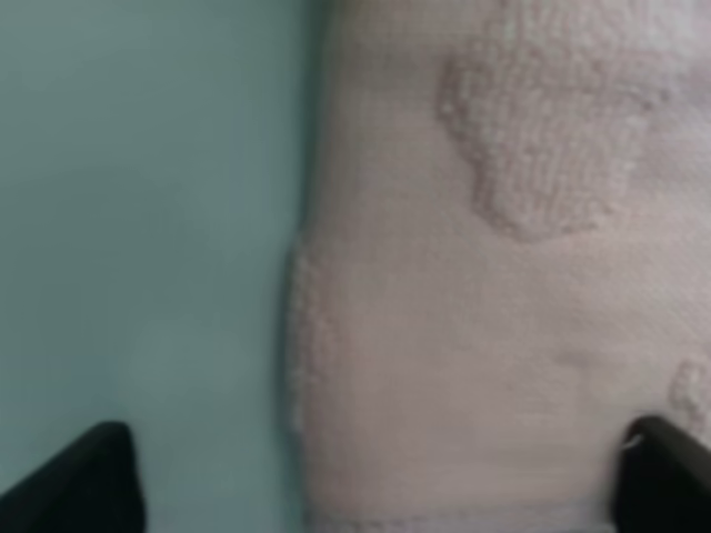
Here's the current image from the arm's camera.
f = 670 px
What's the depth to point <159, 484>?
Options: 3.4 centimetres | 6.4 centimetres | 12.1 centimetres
12.1 centimetres

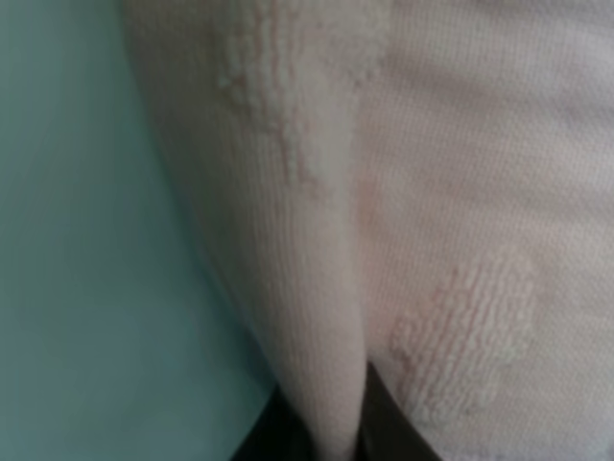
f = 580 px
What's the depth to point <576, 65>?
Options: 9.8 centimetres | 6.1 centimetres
9.8 centimetres

